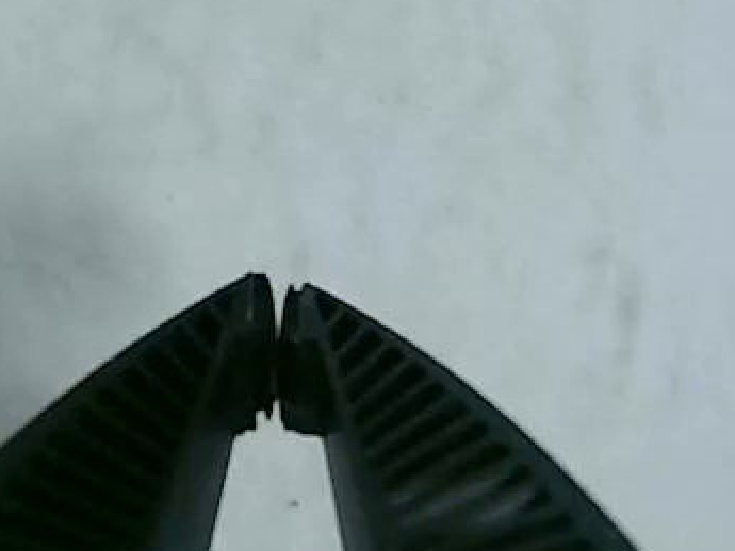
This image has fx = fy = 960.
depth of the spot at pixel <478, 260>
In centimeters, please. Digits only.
18.7
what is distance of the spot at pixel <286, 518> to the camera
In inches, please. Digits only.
6.6
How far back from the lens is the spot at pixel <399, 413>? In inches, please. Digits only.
4.2
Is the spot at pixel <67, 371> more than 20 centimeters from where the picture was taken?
nope
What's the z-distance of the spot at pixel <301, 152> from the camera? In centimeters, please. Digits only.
17.2
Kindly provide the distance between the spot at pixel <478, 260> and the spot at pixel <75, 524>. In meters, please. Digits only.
0.111
